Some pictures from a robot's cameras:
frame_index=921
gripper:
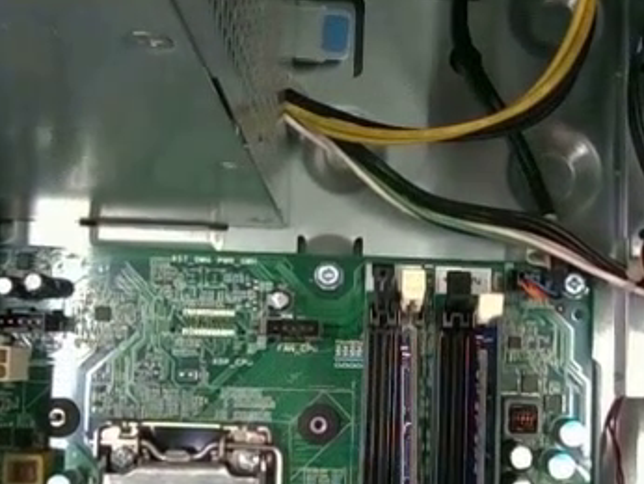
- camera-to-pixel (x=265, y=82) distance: 165 millimeters
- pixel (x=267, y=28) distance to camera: 168 millimeters
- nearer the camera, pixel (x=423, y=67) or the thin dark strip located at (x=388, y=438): the thin dark strip located at (x=388, y=438)
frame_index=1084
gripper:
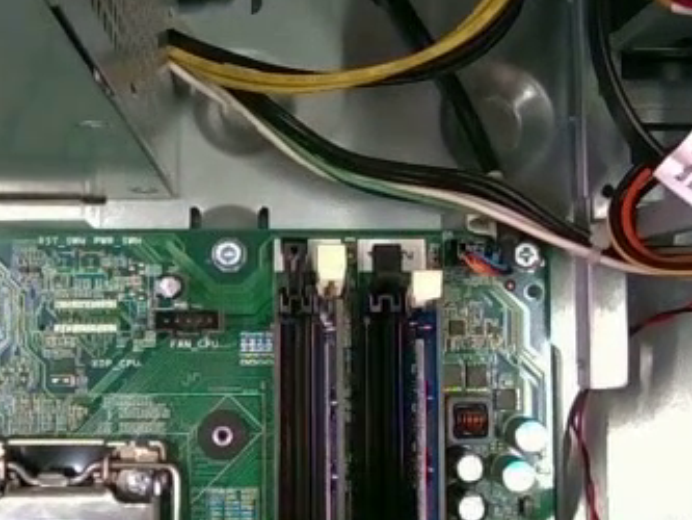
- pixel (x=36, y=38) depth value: 92 millimeters
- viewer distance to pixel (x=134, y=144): 145 millimeters
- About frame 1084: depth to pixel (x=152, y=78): 160 millimeters
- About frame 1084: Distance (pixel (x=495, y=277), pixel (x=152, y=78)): 95 millimeters
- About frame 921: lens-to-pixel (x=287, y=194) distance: 225 millimeters
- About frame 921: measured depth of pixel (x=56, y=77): 108 millimeters
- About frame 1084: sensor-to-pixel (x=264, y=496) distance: 194 millimeters
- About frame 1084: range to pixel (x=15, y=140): 142 millimeters
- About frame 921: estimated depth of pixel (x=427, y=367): 205 millimeters
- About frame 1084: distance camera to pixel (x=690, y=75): 221 millimeters
